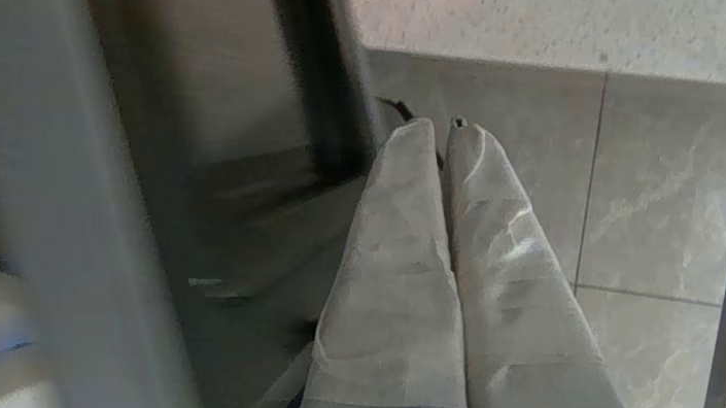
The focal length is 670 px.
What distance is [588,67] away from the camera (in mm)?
359

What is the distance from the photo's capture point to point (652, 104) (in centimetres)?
35.8

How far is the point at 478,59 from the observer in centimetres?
37.2

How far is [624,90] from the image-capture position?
35.9 centimetres

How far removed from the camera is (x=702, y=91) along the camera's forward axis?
349 millimetres

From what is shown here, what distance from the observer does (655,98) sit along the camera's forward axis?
1.167 ft

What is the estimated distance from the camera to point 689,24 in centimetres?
34.3

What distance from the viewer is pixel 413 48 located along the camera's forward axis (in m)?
0.38
